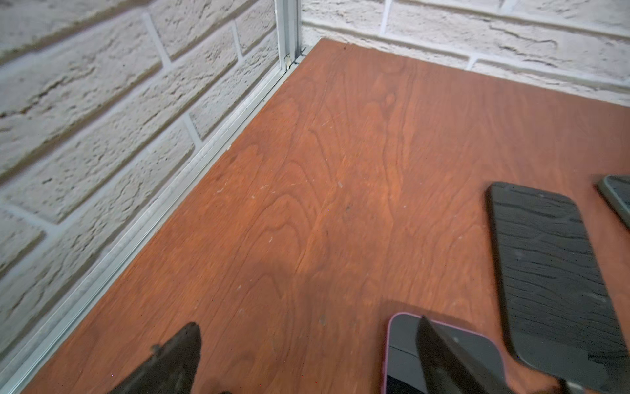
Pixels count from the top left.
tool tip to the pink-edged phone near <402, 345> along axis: 2.7 cm
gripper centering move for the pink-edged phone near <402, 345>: Right: 6.0 cm, down: 5.5 cm
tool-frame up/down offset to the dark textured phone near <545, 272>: Down: 3.5 cm
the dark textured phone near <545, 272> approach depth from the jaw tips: 6.8 cm
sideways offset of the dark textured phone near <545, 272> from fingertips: Right: 18.4 cm
